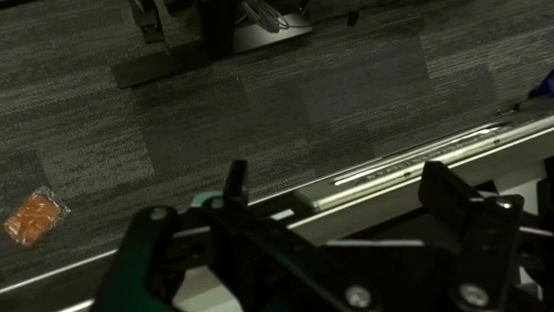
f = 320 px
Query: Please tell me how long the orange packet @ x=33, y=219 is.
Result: approximately 19 centimeters
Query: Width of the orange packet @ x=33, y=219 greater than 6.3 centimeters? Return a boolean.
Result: true
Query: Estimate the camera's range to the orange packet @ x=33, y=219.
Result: approximately 106 centimeters
